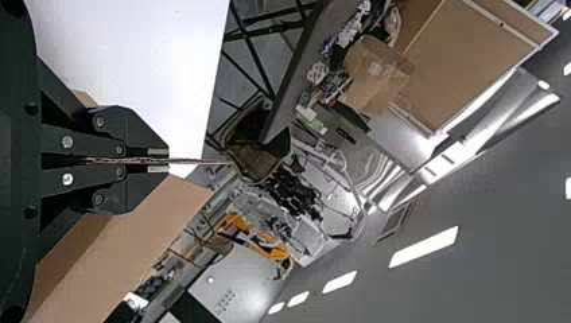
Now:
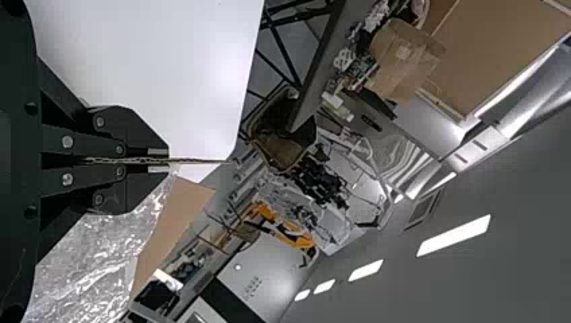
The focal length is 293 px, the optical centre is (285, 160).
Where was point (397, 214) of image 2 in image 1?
[371, 226]
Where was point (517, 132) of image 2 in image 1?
[482, 147]
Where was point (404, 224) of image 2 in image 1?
[377, 235]
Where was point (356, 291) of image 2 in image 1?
[329, 304]
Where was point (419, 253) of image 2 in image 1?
[391, 264]
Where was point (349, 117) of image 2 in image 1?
[322, 130]
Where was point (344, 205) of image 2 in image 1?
[318, 217]
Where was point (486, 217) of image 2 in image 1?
[454, 228]
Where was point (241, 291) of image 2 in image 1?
[213, 305]
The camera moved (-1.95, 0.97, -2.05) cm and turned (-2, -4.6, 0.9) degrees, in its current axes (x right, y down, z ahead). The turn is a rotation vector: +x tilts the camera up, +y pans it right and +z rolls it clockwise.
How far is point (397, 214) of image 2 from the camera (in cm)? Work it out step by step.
Same point in image 1: (371, 226)
Lens distortion: small
Corrected for the turn = (371, 226) rotated by (2, 4.6, -0.9) degrees = (397, 215)
Parallax in y = 215 - 214 = 1 px, too small to triangulate
Depth: about 623.4 cm
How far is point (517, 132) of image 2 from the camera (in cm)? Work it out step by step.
Same point in image 1: (482, 147)
Lens distortion: small
Corrected for the turn = (482, 147) rotated by (2, 4.6, -0.9) degrees = (518, 132)
Parallax in x = 518 - 517 = 1 px, too small to triangulate
Depth: about 366.2 cm
